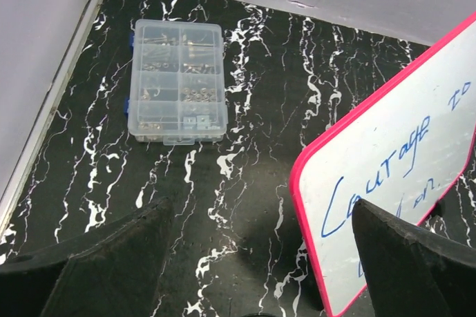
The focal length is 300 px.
distance from fingertips to the board seen at column 421, row 97?
a: 125mm
b: 220mm

b

